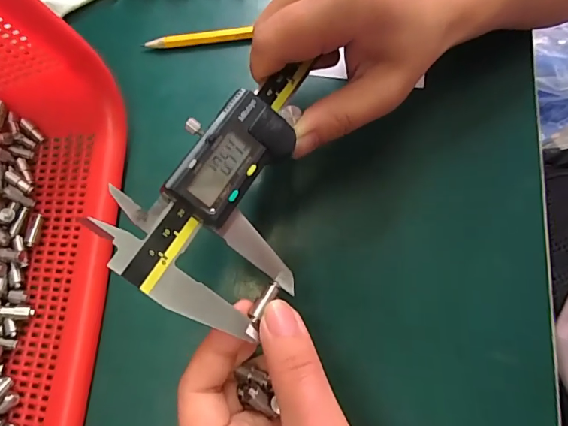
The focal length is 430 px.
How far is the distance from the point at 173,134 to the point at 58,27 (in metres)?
0.090

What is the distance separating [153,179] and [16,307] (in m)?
0.102

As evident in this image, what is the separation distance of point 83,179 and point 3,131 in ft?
0.183

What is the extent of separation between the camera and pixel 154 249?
164mm

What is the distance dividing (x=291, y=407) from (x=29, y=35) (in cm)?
20.6

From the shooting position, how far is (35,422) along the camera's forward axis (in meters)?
0.221

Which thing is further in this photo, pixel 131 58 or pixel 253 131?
pixel 131 58

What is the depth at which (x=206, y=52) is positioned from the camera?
27.6cm

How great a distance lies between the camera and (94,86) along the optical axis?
0.229 meters

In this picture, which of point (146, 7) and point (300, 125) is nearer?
point (300, 125)

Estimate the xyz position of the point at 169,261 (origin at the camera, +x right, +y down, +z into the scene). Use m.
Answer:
(-0.045, 0.018, 0.166)

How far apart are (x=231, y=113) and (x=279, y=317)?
87mm

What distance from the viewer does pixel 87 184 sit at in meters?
0.240

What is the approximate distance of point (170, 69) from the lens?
272mm

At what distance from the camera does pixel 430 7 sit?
0.657 feet

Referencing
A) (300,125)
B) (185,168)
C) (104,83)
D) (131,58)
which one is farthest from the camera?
(131,58)

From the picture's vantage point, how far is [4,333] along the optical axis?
0.732 feet

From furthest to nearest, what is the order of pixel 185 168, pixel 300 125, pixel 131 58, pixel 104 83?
pixel 131 58
pixel 104 83
pixel 300 125
pixel 185 168

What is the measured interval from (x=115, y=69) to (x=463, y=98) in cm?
22.3

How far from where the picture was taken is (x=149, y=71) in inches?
10.61

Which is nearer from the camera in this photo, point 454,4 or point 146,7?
point 454,4

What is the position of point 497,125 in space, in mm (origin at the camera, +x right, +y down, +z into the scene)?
(126, -53, 265)

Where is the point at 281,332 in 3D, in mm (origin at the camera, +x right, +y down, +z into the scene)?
(-2, 46, 172)
